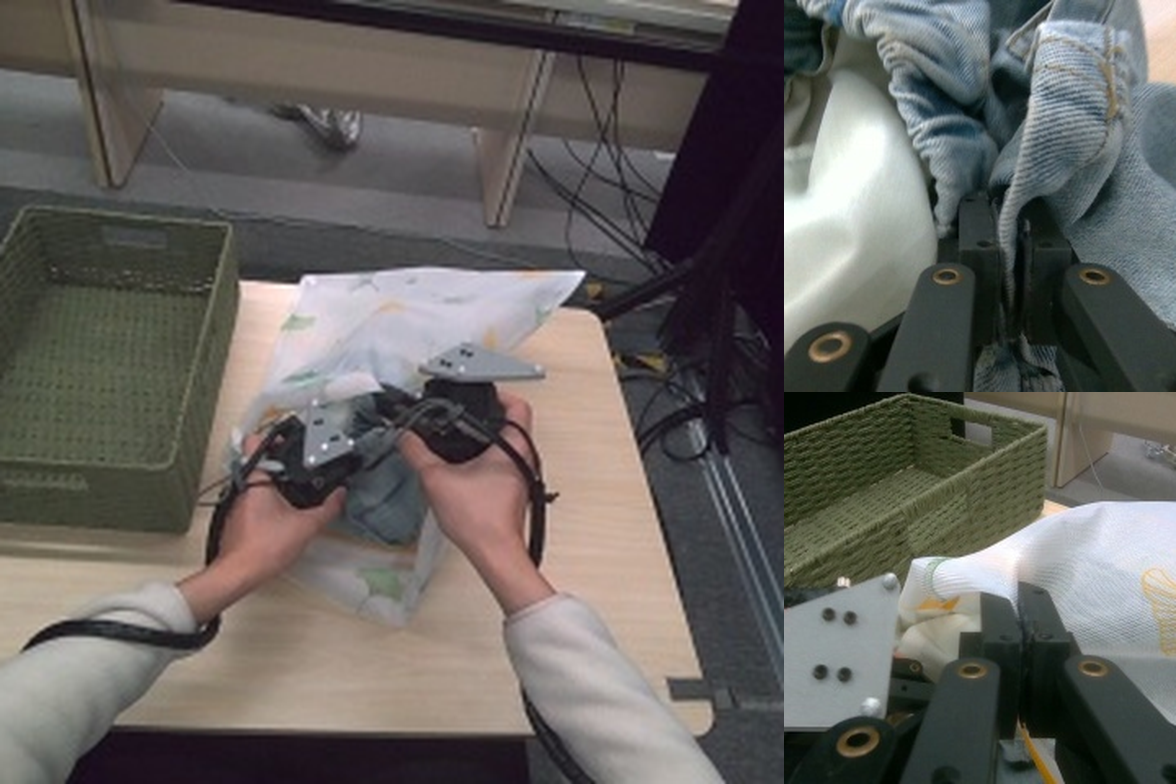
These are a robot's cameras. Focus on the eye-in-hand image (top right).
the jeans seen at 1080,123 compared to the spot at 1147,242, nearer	The jeans seen at 1080,123.
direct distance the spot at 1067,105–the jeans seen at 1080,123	0.5 cm.
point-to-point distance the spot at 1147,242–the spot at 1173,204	1.3 cm.
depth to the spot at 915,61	8.8 cm.
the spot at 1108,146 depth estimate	8.6 cm.
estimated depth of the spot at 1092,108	8.2 cm.
